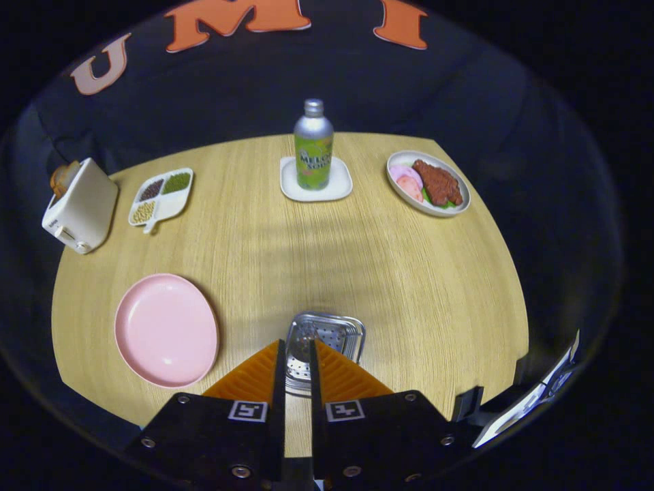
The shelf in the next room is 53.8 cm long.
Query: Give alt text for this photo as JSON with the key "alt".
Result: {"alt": "Wide-angle view from a gripper over a wooden table set with dishes, food, a bottle and a toaster"}
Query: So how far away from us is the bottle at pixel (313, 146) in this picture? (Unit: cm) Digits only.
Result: 30.2
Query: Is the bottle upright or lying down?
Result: The bottle is standing upright.
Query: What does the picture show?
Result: A gripper reaches over a wooden table holding a toaster, a divided dish, a bottle on a white dish, a plate of food, a pink plate and a metal tray.
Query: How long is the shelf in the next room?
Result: The shelf in the next room is 53.8 cm long.
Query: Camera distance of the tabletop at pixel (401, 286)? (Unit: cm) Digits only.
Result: 31.7
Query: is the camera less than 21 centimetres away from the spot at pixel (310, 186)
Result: No
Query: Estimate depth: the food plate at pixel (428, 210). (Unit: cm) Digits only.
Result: 38.0
